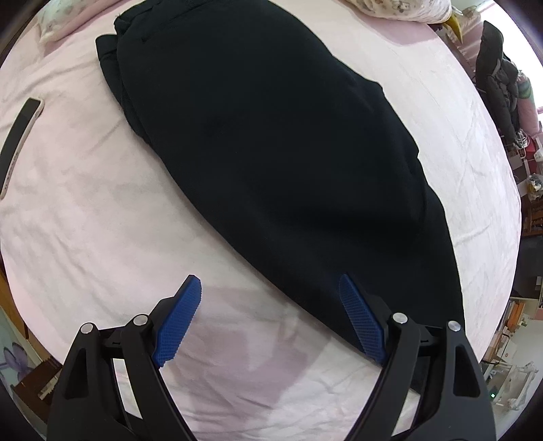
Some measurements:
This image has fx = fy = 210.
Looking through the camera, the spot at pixel [403, 101] is about 24.0 centimeters away.
The range from the camera to the spot at pixel [223, 109] is 15.4 centimeters.
From the viewpoint of this photo, the spot at pixel [380, 344] is 6.2 centimeters away.
Relative to the camera, the spot at pixel [280, 225] sits at a depth of 16.6 centimeters.
